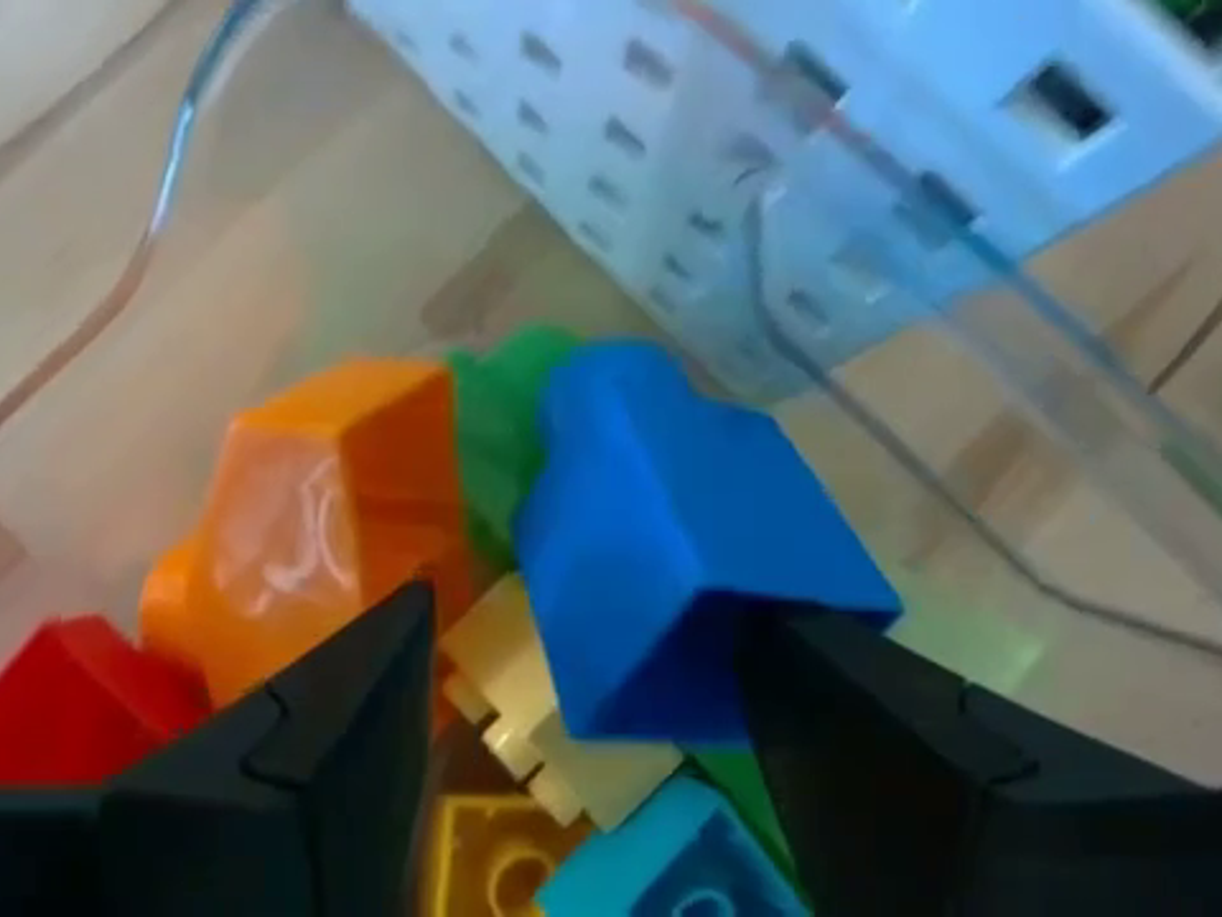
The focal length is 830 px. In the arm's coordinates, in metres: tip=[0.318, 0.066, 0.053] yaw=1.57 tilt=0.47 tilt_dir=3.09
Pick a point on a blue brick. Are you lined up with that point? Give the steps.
Blue brick: pixel (675, 564)
Spot straight below the gripper: (592, 610)
Error right in the image: about 0.008 m
Error up in the image: about 0.006 m
Image right, in the arm's axes = (cos(yaw), sin(yaw)) = (cos(1.57), sin(1.57)) = (0.001, 1.000)
Image up, in the arm's axes = (-sin(yaw), cos(yaw)) = (-1.000, 0.001)
Move = error right * image right + error up * image up = 0.008 * (0.001, 1.000) + 0.006 * (-1.000, 0.001) = (-0.006, 0.008) m
New position = tip + move = (0.318, 0.066) + (-0.006, 0.008) = (0.312, 0.074) m
Length of the move = sqrt((-0.006)^2 + 0.008^2) = 0.010 m
Lined up (within 0.02 m)? 0.010 < 0.02, so yes
